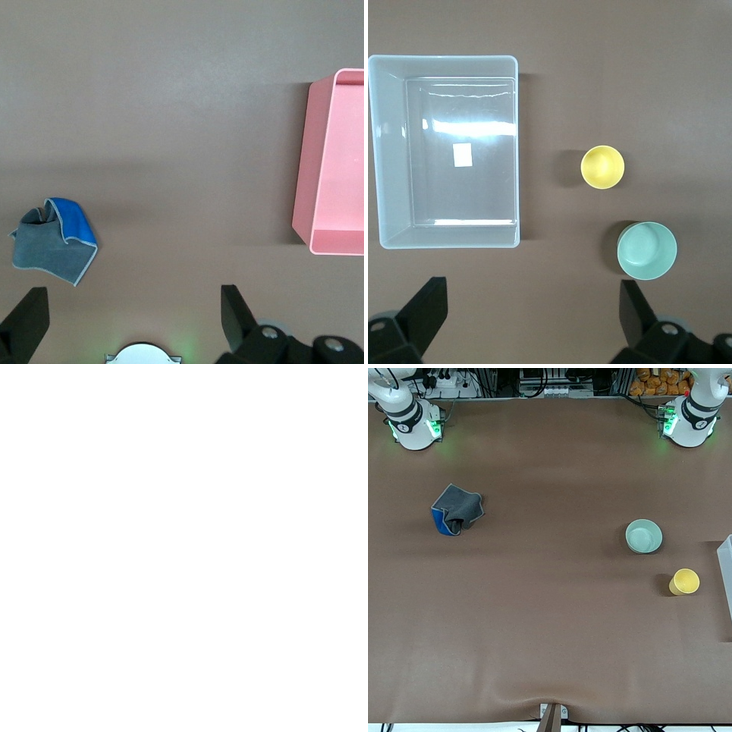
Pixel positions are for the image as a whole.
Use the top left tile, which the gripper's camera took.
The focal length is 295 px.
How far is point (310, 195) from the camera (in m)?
0.537
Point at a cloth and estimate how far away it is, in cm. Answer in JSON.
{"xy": [54, 241], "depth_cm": 62.5}
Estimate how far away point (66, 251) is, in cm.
64.9
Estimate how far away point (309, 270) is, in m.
0.647
